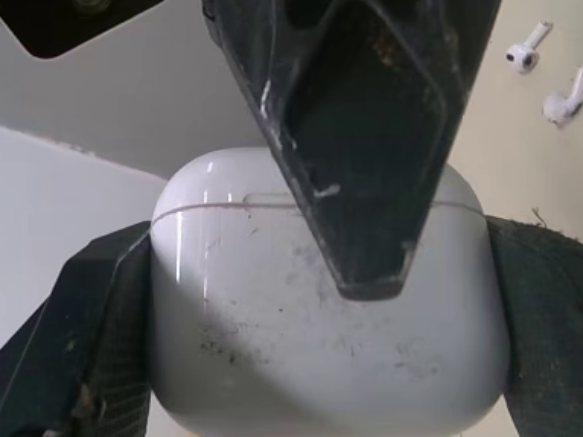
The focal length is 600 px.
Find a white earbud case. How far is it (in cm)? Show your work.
Location: (326, 308)
Endpoints: (152, 296), (498, 296)
Size in pixels = 498 - 152 = 346 px
Physical size: about 5.0 cm
Depth = focal length * physical size / size in pixels = 600 * 5.0 / 346 = 8.7 cm
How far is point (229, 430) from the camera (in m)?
0.08
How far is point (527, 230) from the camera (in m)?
0.09
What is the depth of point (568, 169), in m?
0.29
